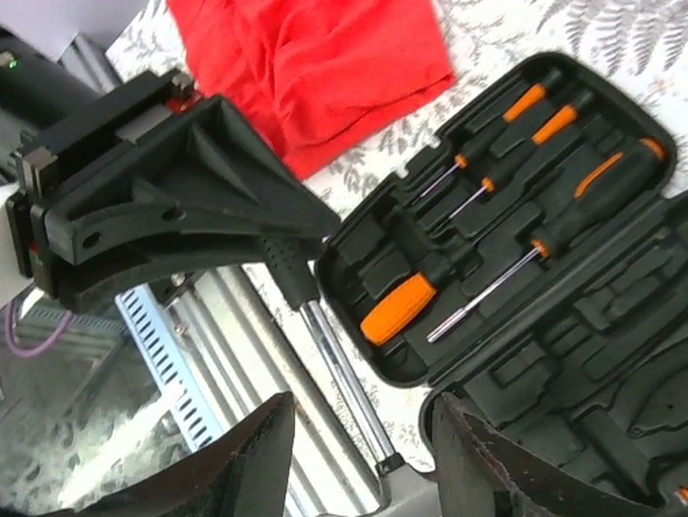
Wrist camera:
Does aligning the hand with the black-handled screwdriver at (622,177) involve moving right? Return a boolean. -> True
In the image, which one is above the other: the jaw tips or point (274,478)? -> In the image, the jaw tips are above point (274,478).
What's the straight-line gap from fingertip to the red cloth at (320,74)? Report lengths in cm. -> From the fingertips, the distance to the red cloth comes to 38.5 cm.
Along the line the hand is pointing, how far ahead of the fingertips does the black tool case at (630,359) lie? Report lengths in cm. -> Along the tool axis, the black tool case sits beyond the tool tip by 13.0 cm.
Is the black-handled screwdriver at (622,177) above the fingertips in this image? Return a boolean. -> True.
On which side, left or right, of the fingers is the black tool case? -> To center on the black tool case, the arm must translate right.
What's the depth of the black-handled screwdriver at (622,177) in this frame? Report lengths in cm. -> The black-handled screwdriver at (622,177) lies at roughly 34.6 cm from the camera.
